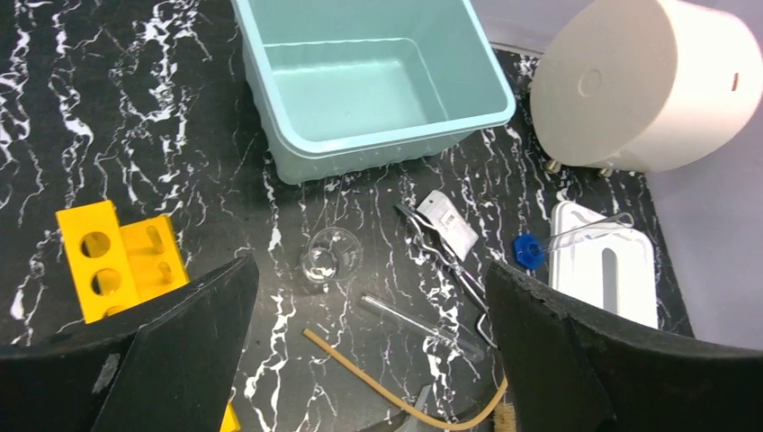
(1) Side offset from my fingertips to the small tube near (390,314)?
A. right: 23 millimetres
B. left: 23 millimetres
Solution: A
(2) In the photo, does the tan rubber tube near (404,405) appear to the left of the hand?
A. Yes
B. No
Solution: B
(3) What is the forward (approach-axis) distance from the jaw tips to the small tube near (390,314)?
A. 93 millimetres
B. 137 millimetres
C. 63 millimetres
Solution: B
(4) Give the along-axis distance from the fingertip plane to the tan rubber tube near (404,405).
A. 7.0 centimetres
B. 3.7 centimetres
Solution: B
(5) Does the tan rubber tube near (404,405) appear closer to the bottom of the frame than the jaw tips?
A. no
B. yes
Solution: B
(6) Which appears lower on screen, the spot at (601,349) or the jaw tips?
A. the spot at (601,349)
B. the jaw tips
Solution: A
